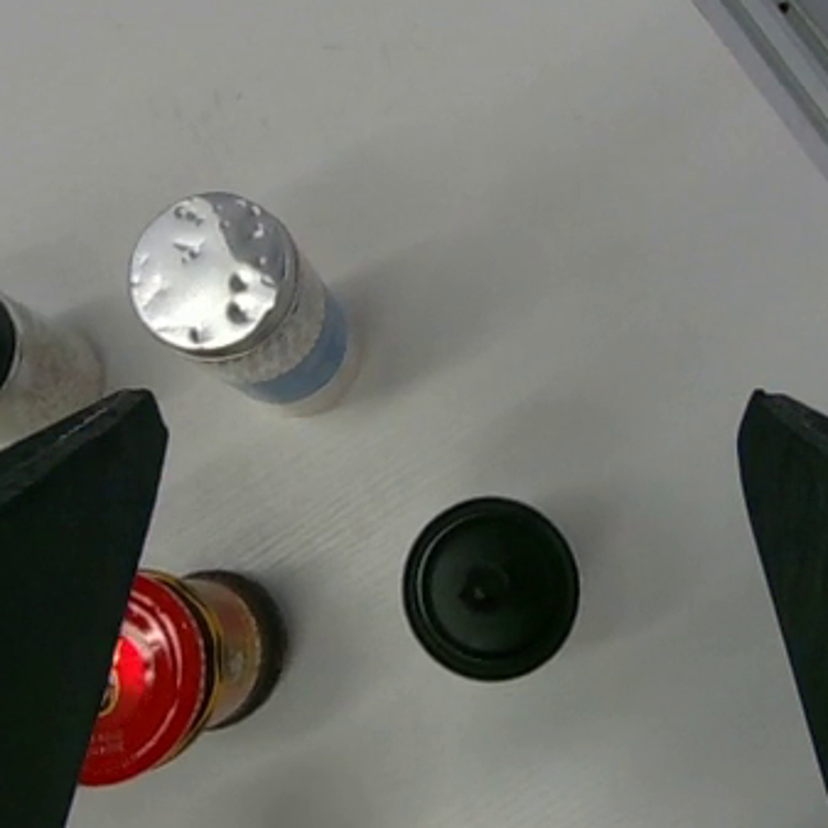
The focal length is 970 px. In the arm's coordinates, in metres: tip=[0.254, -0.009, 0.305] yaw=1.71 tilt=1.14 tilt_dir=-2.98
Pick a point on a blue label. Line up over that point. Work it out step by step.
Blue label: at (323, 357)
Spot straight below the gripper: (492, 497)
Gap right in the image ≈ -0.069 m
Gap up in the image ≈ 0.059 m
Image right, in the arm's axes = (cos(yaw), sin(yaw)) = (cos(1.71), sin(1.71)) = (-0.139, 0.990)
Image up, in the arm's axes = (-sin(yaw), cos(yaw)) = (-0.990, -0.139)
Move = gap right · image right + gap up · image up = -0.069 · (-0.139, 0.990) + 0.059 · (-0.990, -0.139) = (-0.049, -0.077) m
New position = tip + move = (0.254, -0.009) + (-0.049, -0.077) = (0.205, -0.086) m
Length of the move = √((-0.049)² + (-0.077)²) = 0.091 m
Lined up already (within 0.02 m)? 0.091 ≥ 0.02, so no
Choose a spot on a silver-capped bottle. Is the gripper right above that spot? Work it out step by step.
Silver-capped bottle: at (224, 288)
Spot straight below the gripper: (492, 497)
Gap right in the image ≈ -0.087 m
Gap up in the image ≈ 0.067 m
Image right, in the arm's axes = (cos(yaw), sin(yaw)) = (cos(1.71), sin(1.71)) = (-0.139, 0.990)
Image up, in the arm's axes = (-sin(yaw), cos(yaw)) = (-0.990, -0.139)
Move = gap right · image right + gap up · image up = -0.087 · (-0.139, 0.990) + 0.067 · (-0.990, -0.139) = (-0.054, -0.095) m
New position = tip + move = (0.254, -0.009) + (-0.054, -0.095) = (0.200, -0.104) m
Length of the move = √((-0.054)² + (-0.095)²) = 0.109 m
Lined up (within 0.02 m)? 0.109 ≥ 0.02, so no
